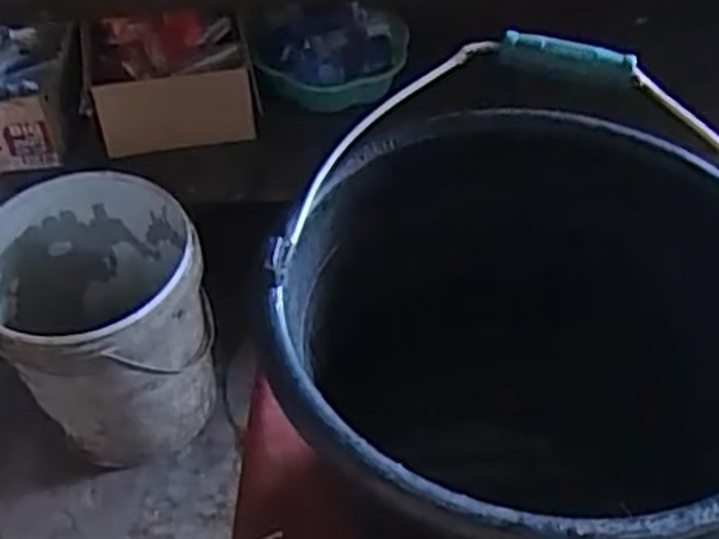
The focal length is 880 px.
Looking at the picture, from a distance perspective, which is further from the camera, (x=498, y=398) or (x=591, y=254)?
(x=498, y=398)

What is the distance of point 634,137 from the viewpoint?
0.51m

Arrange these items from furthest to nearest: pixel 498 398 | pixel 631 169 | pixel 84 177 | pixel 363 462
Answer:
pixel 84 177, pixel 498 398, pixel 631 169, pixel 363 462

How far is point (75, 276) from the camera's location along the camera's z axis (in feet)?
4.61

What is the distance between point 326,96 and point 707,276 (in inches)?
33.49

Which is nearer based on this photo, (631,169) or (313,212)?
(313,212)

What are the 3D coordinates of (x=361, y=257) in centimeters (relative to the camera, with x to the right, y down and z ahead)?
(0.2, -0.9, 67.2)

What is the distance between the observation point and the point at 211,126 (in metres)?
1.36

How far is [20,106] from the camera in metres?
1.26

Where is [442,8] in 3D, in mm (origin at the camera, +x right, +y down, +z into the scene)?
(123, -386, 1302)

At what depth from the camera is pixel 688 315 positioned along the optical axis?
679mm

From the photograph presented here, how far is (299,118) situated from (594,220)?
816mm

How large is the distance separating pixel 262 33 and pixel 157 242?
1.203 ft

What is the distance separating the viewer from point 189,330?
1231 millimetres

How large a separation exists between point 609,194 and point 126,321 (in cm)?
68.1

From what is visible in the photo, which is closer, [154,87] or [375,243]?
[375,243]

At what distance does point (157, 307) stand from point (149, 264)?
313mm

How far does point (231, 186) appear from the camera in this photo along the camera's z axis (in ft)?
4.60

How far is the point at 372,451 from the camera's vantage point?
38.1cm

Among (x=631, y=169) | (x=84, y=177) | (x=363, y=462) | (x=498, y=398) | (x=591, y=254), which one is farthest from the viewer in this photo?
(x=84, y=177)

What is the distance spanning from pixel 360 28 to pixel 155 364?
23.30 inches

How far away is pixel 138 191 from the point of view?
1.26 m

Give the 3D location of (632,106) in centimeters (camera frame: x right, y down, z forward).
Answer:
(15.8, -9.4, 50.8)
